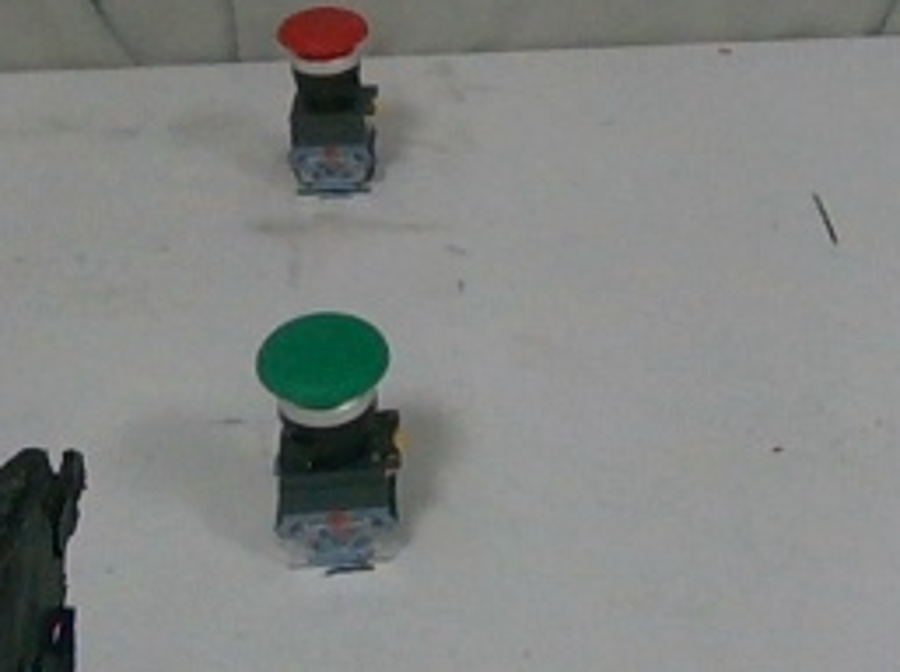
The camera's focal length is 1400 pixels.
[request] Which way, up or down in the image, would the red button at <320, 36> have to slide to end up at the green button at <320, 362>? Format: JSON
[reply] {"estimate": "down"}
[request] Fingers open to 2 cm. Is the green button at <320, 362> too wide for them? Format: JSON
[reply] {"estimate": true}
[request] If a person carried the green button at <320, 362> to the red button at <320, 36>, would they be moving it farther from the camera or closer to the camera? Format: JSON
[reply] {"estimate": "farther"}
